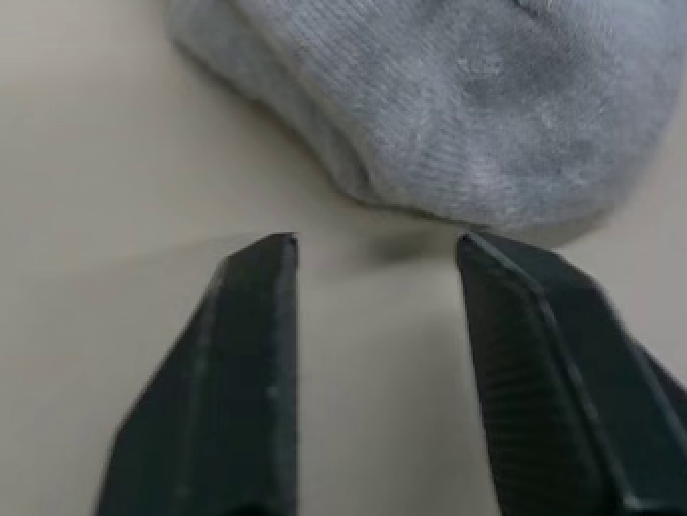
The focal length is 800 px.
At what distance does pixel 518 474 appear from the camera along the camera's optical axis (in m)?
0.08

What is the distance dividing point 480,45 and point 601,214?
33mm

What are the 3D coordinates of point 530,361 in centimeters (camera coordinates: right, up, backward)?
(1.7, -0.9, -7.3)

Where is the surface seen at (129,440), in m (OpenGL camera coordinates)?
(-0.018, -0.015, -0.066)

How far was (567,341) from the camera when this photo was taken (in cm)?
7.0

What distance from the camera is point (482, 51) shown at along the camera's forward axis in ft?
0.34

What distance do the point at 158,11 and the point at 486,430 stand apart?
3.29 inches

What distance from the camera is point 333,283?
0.11 meters

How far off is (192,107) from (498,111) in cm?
4.6

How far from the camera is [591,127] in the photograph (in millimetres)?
108

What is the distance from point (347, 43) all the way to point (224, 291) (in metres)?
0.04

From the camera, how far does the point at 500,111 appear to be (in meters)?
0.11

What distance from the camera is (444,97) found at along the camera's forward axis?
10.2 centimetres

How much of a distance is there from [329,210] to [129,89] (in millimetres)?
36

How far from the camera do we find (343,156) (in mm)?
109

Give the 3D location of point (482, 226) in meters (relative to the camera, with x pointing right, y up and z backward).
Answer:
(0.019, 0.005, -0.114)

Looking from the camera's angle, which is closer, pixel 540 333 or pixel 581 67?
pixel 540 333

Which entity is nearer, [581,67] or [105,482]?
[105,482]

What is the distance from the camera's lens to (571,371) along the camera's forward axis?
0.222 ft
